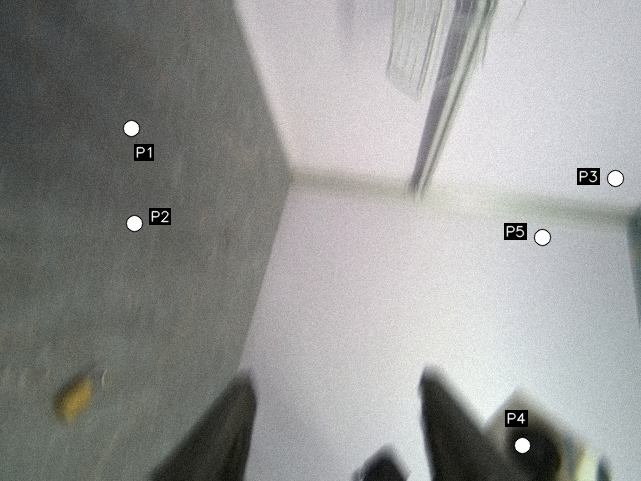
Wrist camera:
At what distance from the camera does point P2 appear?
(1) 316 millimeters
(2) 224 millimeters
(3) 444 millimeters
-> (1) 316 millimeters
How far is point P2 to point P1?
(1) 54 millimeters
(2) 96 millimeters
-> (2) 96 millimeters
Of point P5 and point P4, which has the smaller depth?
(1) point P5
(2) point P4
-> (2) point P4
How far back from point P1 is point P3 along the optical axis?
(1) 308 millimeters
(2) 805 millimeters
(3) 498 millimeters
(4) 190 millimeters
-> (1) 308 millimeters
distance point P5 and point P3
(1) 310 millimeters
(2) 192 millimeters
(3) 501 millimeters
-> (2) 192 millimeters
